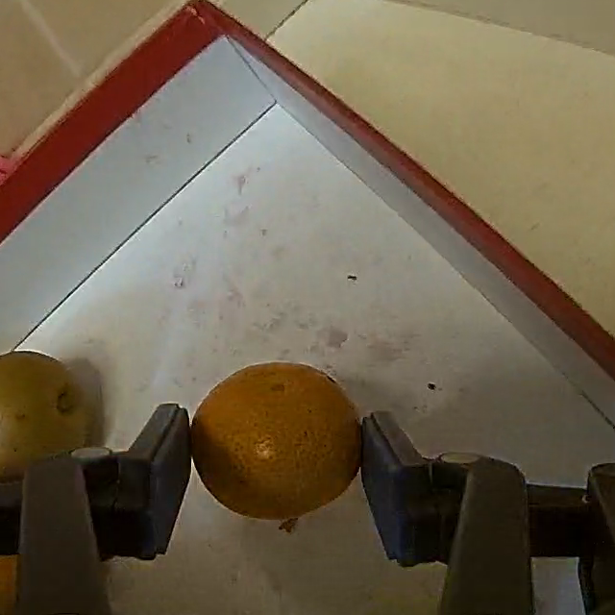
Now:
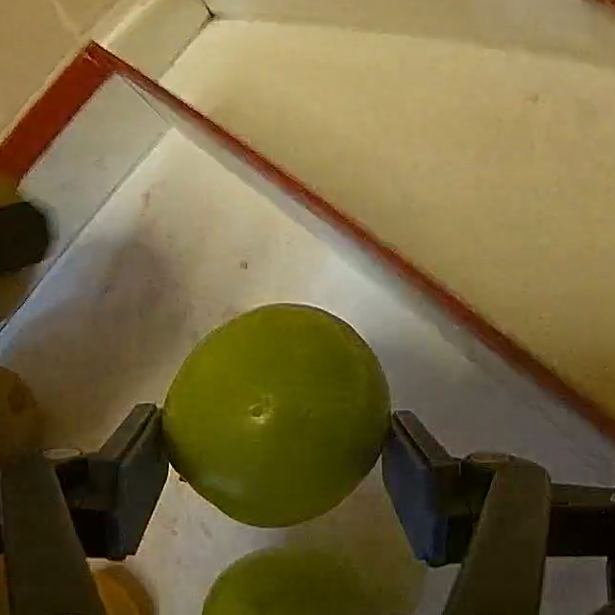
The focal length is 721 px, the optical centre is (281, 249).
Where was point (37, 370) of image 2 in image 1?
[94, 358]
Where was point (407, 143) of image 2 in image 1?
[535, 157]
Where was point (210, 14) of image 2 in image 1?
out of view
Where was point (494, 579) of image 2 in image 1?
on the gripper
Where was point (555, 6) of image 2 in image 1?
out of view
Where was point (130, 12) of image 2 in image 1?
out of view
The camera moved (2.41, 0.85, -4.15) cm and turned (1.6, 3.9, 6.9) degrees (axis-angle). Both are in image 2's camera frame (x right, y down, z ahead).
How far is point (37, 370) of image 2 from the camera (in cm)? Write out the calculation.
Match in image 1: (94, 358)
Lens distortion: too large to triangulate
Depth by eye ≈ 31.8 cm
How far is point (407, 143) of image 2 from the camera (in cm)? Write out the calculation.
Match in image 1: (535, 157)
Lens distortion: too large to triangulate
Depth by eye ≈ 36.1 cm
